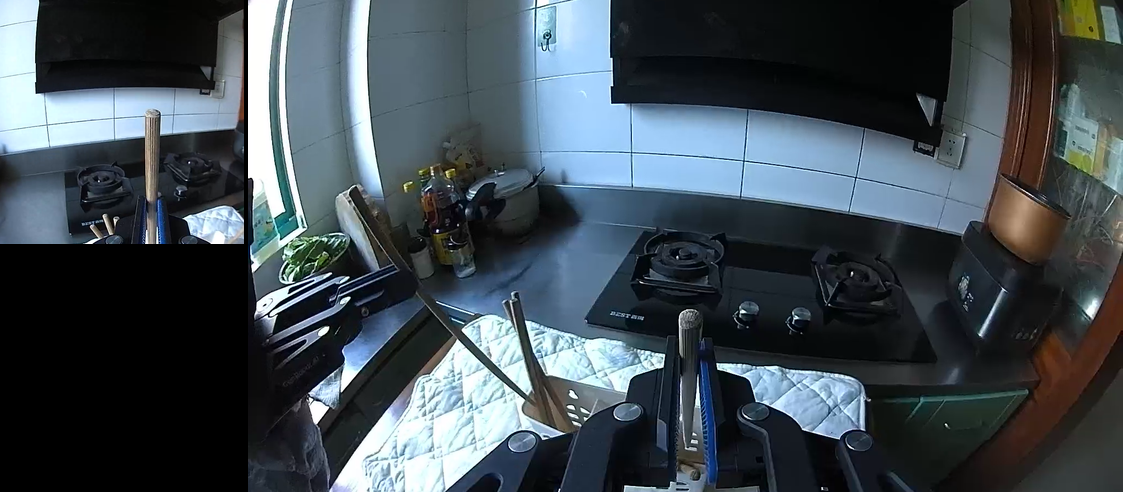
Operator: Find the distance between pixel (x=185, y=75) and the camera. Give it in m.
Robot: 0.963 m
Operator: Tell me how far into the scene the range hood at (x=125, y=24) sits, measured from the camera. Give it in m.
Robot: 0.802 m
Operator: Estimate, in the real 3D scene, the distance from pixel (x=40, y=208) to the range hood at (x=125, y=24). Give it in m.
Robot: 0.813 m
Operator: If you measured from the camera, would pixel (x=129, y=108) or pixel (x=12, y=206) be closer?
Robot: Pixel (x=12, y=206)
Operator: Give the depth of pixel (x=40, y=208) relative to the camera. Give it in m.
Robot: 0.638 m
Operator: Depth-wise, pixel (x=194, y=119) or pixel (x=45, y=26): which comes first?
Robot: Pixel (x=45, y=26)
Operator: Pixel (x=194, y=119) and pixel (x=185, y=75): distance (m)?
Robot: 0.290 m
